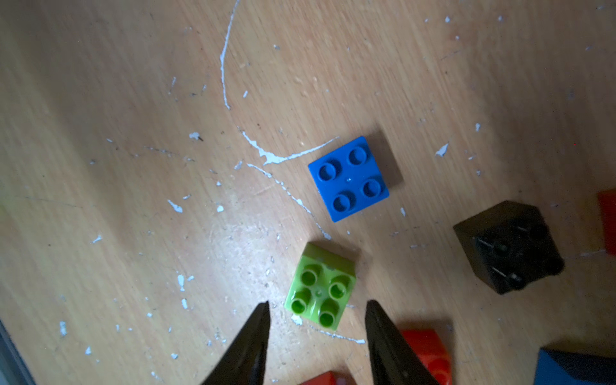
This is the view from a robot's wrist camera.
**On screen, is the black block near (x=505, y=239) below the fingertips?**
no

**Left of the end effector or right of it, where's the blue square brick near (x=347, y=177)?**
right

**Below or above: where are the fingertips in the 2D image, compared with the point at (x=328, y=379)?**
above

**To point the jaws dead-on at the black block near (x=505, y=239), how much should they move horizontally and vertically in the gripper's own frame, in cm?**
right 9.2 cm, up 2.2 cm

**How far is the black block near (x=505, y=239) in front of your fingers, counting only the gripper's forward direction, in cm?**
2.1 cm

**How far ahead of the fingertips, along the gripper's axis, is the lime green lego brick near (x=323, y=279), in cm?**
2.1 cm

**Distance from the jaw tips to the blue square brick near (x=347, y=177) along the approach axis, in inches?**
1.5 in

